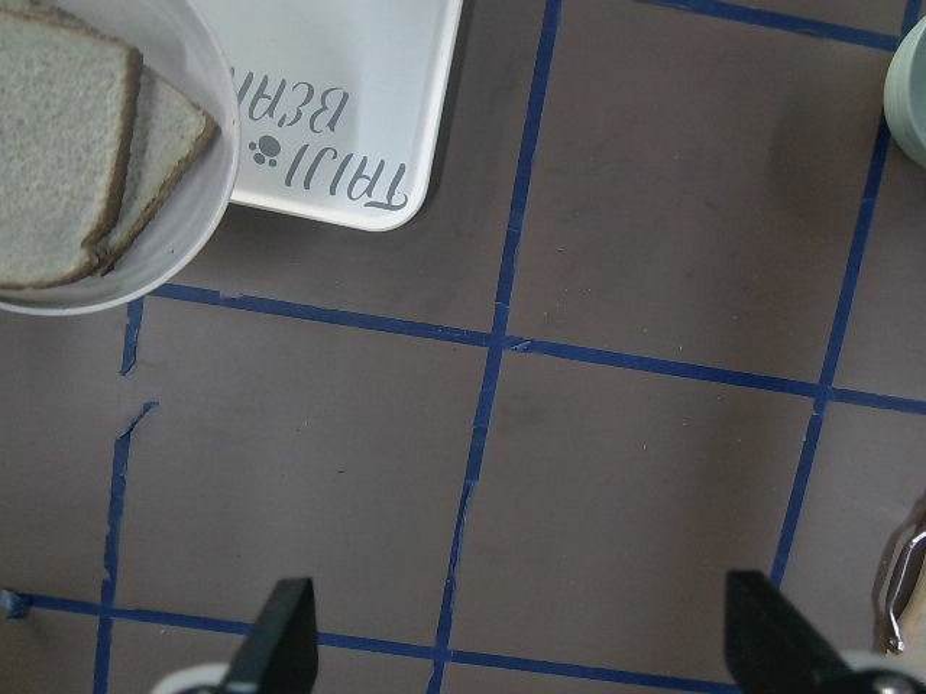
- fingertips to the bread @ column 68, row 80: 31.3cm
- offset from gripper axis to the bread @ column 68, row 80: left 20.0cm and up 17.0cm
